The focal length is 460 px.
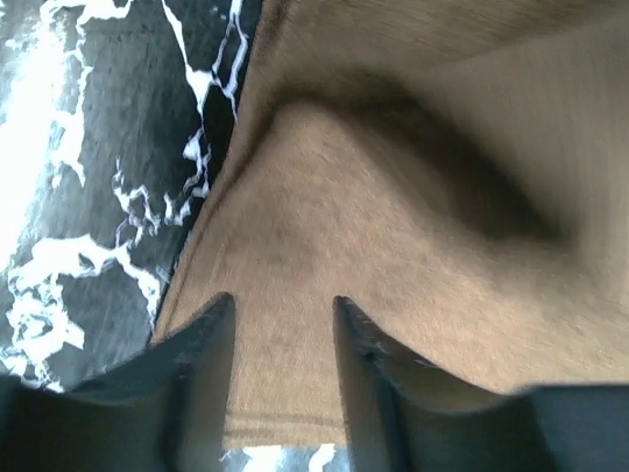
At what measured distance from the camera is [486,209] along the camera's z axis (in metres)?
0.188

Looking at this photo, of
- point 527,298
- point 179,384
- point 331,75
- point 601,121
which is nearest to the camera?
point 179,384

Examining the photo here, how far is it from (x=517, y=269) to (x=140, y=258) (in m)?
0.161

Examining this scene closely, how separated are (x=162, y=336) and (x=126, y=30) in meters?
0.104

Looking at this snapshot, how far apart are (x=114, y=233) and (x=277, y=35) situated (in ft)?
0.270

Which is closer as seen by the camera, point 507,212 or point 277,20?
point 277,20

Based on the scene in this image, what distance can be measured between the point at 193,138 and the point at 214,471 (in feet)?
0.317

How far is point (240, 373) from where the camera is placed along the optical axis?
0.185 m

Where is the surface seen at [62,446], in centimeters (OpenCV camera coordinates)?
(-2.4, 2.0, 4.1)

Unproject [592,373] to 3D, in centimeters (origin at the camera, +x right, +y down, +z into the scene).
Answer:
(15.8, 7.8, 26.2)

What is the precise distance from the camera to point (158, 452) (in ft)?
0.198

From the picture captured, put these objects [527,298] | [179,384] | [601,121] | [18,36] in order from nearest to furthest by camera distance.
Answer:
1. [179,384]
2. [18,36]
3. [601,121]
4. [527,298]

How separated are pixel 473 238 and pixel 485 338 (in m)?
0.057

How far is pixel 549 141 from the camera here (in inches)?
7.26

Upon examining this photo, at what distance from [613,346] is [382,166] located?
0.617 ft

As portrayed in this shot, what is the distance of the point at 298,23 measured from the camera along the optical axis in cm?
14.0

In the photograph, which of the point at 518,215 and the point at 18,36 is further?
the point at 518,215

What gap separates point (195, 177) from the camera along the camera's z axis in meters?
0.149

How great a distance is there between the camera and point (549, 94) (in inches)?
6.93

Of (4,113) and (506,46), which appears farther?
(506,46)

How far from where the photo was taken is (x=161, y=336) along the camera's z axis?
16.8 centimetres

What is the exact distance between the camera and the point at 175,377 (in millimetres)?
79

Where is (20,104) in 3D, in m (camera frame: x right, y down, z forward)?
(-0.084, -0.038, 0.125)
